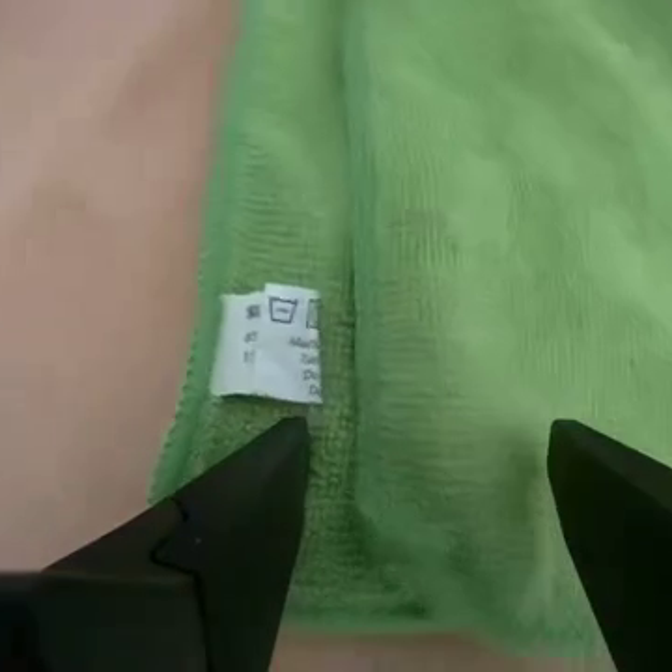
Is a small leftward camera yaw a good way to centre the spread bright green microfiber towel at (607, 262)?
No
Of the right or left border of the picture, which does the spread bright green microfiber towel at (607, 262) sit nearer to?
Right
